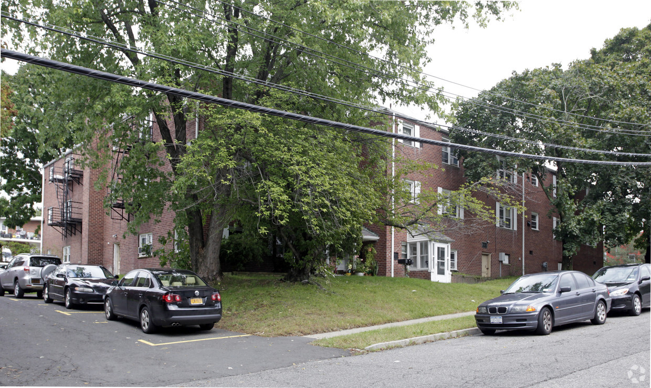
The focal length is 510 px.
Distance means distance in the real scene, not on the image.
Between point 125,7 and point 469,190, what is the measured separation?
13176mm

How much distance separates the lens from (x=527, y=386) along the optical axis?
683cm

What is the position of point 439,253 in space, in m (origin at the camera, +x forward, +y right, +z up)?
(26.22, 5.84, -3.04)

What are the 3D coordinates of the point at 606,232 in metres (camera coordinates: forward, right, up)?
(27.58, 15.20, -2.09)

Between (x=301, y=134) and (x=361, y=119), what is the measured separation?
377 centimetres

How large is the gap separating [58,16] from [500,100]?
72.4ft

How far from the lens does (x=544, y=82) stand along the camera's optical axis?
27422 millimetres

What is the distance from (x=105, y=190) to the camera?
3184 centimetres

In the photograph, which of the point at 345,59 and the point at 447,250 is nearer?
the point at 345,59

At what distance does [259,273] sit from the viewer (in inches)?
962

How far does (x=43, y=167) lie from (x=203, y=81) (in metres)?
28.6

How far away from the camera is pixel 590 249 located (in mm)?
38781

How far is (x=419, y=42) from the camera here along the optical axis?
1753cm

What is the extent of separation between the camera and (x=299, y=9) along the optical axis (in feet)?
51.2

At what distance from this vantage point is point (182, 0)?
1551 centimetres

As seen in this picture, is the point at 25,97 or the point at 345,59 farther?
the point at 25,97

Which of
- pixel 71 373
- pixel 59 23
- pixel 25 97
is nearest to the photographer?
pixel 71 373

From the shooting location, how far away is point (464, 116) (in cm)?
2891

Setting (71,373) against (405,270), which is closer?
(71,373)

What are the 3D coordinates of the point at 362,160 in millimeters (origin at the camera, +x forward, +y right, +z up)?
(19031, 1381, 1244)

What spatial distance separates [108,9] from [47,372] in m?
12.5

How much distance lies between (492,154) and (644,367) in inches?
799

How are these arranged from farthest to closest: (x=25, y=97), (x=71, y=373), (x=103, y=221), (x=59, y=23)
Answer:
(x=103, y=221)
(x=25, y=97)
(x=59, y=23)
(x=71, y=373)
